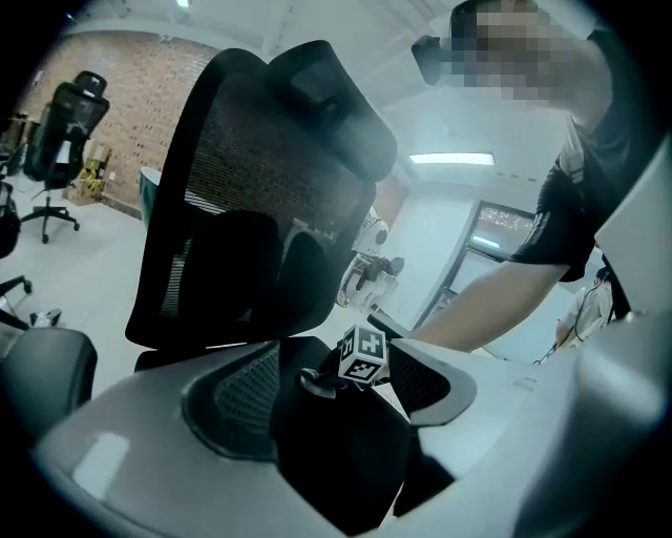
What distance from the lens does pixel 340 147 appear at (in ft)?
1.045

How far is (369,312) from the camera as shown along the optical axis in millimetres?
2677

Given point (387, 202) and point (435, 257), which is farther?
point (387, 202)

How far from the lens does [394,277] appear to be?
8.523 ft

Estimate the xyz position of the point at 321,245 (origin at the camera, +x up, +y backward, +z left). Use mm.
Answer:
(55, -395, 36)

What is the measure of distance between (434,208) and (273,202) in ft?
10.004

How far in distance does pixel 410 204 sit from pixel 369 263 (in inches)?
62.38

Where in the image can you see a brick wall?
(137, 95)

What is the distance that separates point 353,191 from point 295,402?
540mm

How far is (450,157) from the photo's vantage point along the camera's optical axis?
4.941ft

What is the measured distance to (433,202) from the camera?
2.541m

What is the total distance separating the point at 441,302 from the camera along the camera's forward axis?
237.1 centimetres

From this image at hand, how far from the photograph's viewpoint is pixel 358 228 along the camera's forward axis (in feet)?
1.576

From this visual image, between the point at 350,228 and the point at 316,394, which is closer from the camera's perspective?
the point at 316,394

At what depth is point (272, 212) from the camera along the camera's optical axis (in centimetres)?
28.2

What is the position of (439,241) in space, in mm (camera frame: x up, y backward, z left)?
(422, -2307, -1680)

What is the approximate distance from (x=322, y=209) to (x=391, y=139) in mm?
267

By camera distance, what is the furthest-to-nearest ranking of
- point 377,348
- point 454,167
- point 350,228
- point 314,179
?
point 454,167, point 350,228, point 314,179, point 377,348
